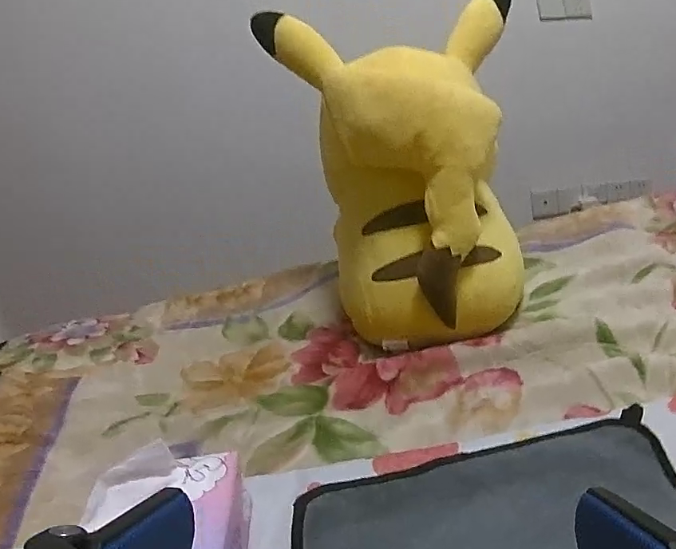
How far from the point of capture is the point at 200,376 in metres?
0.765

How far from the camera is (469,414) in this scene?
57.6 cm

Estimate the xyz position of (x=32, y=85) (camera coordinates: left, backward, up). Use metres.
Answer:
(0.897, -1.520, 0.576)

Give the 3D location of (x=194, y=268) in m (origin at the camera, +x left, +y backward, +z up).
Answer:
(0.428, -1.743, 0.024)

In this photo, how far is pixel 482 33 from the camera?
74.4cm

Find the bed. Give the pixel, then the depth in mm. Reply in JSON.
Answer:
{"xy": [583, 315], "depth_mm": 703}

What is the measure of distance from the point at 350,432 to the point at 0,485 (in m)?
0.400

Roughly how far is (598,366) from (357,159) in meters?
0.350

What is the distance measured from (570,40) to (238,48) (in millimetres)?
947

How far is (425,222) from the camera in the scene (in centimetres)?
67.7

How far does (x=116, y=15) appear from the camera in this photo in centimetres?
147.7

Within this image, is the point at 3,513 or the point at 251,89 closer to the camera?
the point at 3,513

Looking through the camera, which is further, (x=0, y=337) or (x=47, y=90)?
(x=0, y=337)

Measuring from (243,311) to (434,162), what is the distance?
0.419 m

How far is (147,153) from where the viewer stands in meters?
1.620

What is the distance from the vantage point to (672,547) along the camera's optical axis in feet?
0.280

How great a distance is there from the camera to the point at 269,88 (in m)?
1.582
